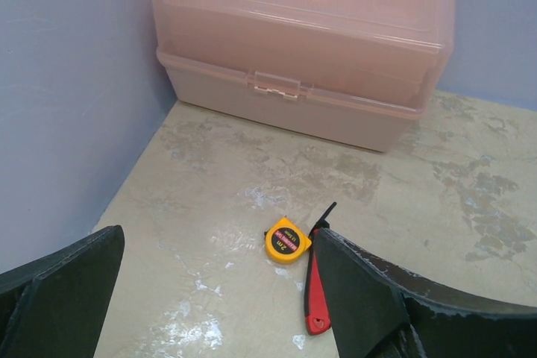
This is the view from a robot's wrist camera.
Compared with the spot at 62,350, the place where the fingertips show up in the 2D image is higher.
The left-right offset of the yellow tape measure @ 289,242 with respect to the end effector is 84 mm to the right.
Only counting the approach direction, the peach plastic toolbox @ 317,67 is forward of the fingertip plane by 334 mm.
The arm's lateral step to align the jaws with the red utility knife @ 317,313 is 112 mm to the right.
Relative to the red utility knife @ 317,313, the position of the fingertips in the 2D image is higher.
